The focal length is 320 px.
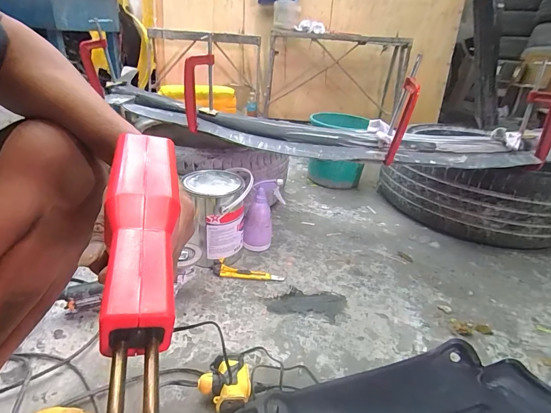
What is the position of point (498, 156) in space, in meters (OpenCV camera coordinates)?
(0.586, -0.132, 0.881)

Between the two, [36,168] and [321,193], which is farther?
[321,193]

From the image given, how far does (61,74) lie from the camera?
32.0cm

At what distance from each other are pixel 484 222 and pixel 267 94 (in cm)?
153.8

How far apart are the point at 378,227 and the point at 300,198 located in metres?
0.311

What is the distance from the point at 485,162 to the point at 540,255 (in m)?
0.421

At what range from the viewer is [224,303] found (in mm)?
731

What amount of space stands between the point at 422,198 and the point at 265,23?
1637mm

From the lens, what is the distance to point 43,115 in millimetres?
328

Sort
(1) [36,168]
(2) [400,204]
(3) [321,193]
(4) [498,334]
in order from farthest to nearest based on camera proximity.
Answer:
(3) [321,193], (2) [400,204], (4) [498,334], (1) [36,168]

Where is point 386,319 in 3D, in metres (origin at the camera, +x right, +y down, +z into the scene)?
(0.249, 0.256, 0.739)

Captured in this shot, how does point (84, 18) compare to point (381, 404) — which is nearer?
point (381, 404)

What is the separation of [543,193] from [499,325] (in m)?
0.455

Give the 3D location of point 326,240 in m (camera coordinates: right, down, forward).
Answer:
(0.157, 0.106, 1.015)

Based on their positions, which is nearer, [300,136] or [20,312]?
[20,312]

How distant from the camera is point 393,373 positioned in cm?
49.3

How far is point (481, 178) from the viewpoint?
0.980 m

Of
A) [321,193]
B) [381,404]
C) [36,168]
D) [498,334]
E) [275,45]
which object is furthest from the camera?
[275,45]

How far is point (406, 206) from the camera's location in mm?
1178

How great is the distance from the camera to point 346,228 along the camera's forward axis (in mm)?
1098

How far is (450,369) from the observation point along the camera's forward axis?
50.0 centimetres

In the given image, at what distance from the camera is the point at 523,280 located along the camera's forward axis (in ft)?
3.026

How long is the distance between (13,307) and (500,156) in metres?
1.052
